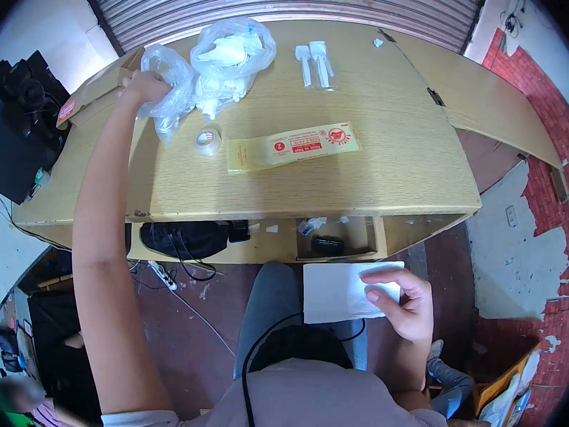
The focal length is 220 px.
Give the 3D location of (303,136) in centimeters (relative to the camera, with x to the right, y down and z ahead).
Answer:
(2.8, -11.4, 31.0)

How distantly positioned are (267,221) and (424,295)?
0.633 m

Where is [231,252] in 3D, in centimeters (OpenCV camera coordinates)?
(-18.5, 13.7, 74.1)

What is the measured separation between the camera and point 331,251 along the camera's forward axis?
0.711 m

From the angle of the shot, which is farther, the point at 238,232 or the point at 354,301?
the point at 238,232

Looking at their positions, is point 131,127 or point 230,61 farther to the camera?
point 230,61

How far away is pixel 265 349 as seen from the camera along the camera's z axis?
0.411 metres

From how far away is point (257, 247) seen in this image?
739 millimetres

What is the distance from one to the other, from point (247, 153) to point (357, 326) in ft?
1.653

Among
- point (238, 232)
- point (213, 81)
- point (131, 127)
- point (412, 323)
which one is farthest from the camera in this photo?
point (238, 232)

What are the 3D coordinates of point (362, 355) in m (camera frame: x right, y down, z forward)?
(0.216, 0.383, 0.474)

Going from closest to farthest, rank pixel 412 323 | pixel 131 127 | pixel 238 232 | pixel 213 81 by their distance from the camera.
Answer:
pixel 412 323
pixel 131 127
pixel 213 81
pixel 238 232

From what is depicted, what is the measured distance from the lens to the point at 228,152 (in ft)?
1.013

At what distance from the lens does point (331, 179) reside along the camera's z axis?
29.4 centimetres

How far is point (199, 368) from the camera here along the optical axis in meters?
0.903

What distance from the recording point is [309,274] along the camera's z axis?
254 millimetres

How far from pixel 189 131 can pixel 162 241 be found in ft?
1.482

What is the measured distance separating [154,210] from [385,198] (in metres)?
0.342

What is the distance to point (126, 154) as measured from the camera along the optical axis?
229 millimetres

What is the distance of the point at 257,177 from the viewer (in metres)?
0.300

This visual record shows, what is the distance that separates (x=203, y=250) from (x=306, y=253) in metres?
0.343

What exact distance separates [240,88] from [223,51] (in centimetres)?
11.3
